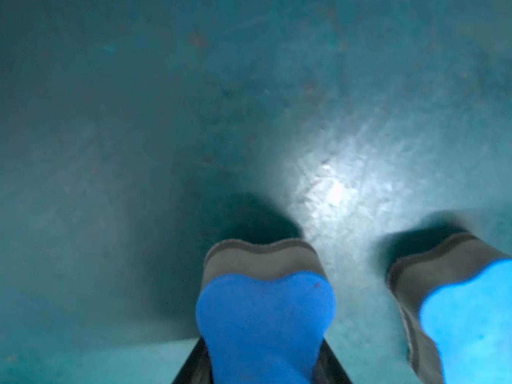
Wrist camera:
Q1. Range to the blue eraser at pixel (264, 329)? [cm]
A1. 7.1

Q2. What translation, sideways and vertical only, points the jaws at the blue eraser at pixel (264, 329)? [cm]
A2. right 0.0, up 2.7

